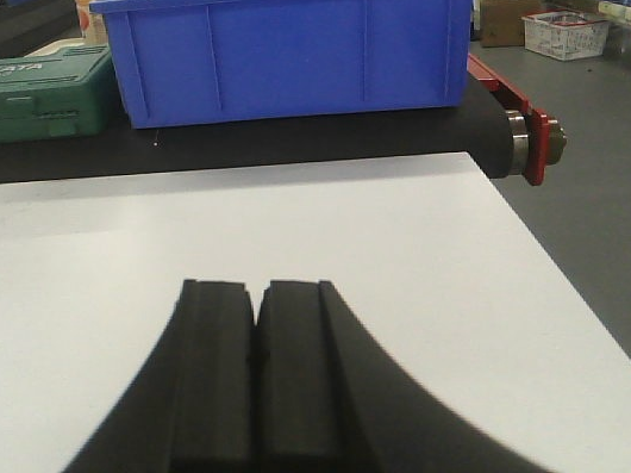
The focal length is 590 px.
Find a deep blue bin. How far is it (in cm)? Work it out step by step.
Pixel: (360, 32)
Edge pixels: (112, 50), (469, 25)
Apparent size = √((469 − 112)² + (50 − 25)²) = 358 px
Real size ≈ 44.0 cm
Depth = focal length × real size / apparent size = 590 × 44.0 / 358 = 72.5 cm
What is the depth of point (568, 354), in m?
0.402
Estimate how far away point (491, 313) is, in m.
0.446
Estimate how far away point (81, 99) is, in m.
0.769
